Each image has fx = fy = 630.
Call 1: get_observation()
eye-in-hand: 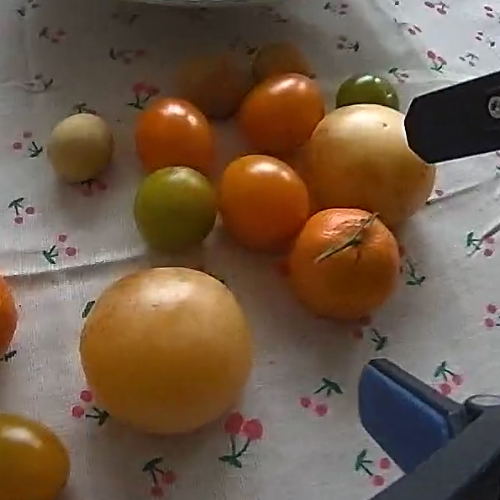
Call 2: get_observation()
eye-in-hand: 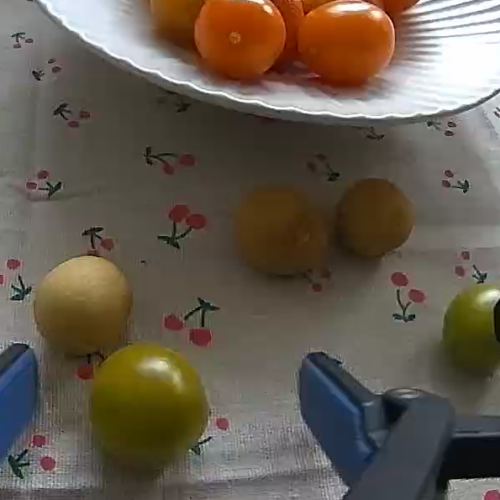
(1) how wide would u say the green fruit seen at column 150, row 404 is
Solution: ~0.029 m.
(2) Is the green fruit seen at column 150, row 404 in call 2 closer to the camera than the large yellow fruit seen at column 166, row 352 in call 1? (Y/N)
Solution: Y.
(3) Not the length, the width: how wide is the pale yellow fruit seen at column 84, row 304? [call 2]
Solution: ~0.026 m.
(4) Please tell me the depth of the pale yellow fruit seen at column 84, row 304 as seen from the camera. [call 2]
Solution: ~0.160 m.
